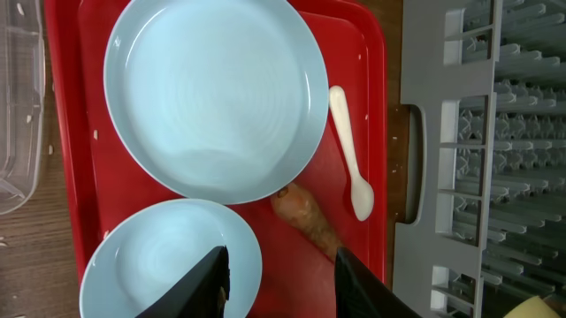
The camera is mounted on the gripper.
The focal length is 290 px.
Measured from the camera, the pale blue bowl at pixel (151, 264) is 9 inches away.
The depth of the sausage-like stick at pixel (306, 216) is 10 inches.
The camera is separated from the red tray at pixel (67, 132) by 7 inches.
